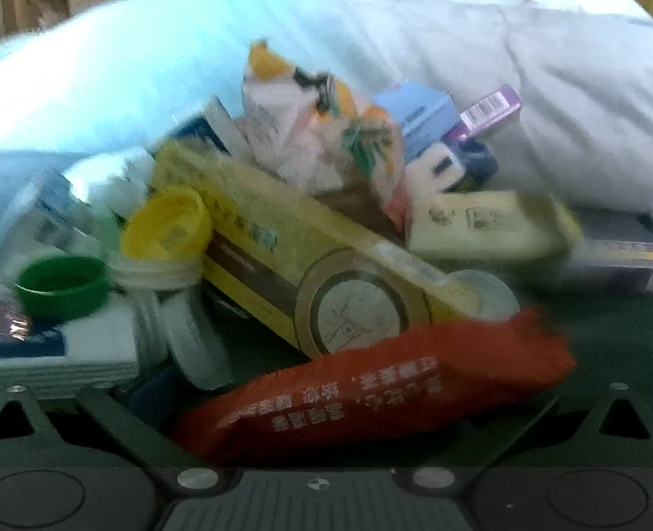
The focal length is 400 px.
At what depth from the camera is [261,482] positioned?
57mm

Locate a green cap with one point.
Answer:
(63, 286)

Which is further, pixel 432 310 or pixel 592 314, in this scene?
pixel 592 314

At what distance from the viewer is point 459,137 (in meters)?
0.23

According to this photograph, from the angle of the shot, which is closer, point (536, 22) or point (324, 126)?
point (324, 126)

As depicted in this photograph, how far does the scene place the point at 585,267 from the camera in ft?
0.56

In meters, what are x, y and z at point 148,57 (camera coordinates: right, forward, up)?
(-0.196, 0.374, 0.231)

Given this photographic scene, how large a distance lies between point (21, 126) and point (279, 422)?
0.58 meters

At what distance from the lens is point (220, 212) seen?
0.436ft

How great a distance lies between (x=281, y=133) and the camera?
0.17 metres

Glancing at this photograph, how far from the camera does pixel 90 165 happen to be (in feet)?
1.07

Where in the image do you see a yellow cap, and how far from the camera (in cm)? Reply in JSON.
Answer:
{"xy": [168, 227], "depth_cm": 12.6}

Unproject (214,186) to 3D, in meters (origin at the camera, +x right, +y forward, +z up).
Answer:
(-0.038, 0.134, 0.027)

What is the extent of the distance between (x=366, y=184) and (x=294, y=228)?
0.04 meters

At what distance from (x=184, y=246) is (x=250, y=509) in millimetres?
88

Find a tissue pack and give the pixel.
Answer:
[42,353]

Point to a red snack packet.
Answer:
(379, 390)

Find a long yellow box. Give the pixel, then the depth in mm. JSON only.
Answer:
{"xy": [310, 262], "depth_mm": 123}

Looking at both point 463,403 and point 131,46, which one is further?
point 131,46

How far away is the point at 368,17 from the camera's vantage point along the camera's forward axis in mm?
345

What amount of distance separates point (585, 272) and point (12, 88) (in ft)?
2.26

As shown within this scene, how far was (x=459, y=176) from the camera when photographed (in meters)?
0.21

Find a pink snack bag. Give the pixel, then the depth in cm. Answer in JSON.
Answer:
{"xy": [315, 133], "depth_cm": 16.4}
